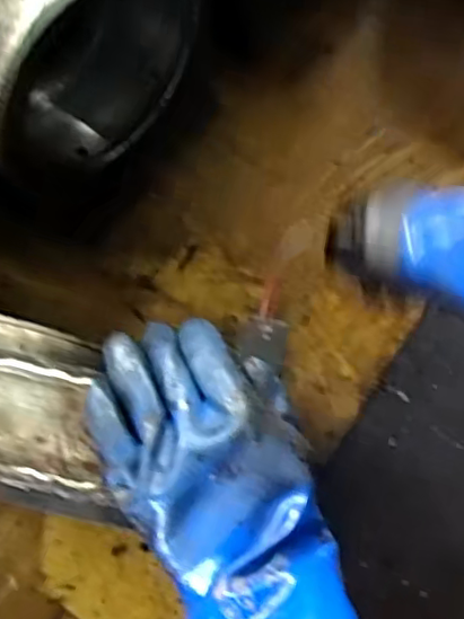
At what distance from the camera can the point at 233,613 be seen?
35.5cm

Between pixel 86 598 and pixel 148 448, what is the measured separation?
286mm

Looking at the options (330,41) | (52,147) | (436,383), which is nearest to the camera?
(52,147)

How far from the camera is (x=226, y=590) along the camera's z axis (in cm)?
36.1

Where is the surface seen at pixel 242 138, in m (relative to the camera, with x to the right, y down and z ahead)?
(0.011, -0.186, 0.712)

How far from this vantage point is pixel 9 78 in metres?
0.415

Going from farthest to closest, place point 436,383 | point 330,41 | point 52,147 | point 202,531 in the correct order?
point 330,41
point 436,383
point 52,147
point 202,531

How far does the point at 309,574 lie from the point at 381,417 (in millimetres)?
305

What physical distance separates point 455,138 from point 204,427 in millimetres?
482

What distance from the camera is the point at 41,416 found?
423mm

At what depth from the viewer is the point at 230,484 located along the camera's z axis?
0.385 metres

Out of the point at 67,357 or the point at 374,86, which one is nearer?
the point at 67,357

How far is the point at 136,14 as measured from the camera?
20.07 inches

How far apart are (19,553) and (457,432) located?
0.414 metres

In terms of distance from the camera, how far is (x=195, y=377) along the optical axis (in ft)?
1.374

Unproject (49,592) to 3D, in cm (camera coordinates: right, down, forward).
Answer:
(-15.7, 24.2, 61.8)

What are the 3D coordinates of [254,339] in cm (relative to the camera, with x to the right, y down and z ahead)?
(1.5, 2.0, 45.0)

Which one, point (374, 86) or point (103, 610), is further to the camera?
point (374, 86)

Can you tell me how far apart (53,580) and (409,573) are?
31.4 centimetres

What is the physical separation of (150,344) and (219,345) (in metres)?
0.047

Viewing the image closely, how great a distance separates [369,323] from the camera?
66.2 cm

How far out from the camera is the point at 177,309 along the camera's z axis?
675 millimetres

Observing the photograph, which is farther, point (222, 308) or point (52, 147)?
point (222, 308)
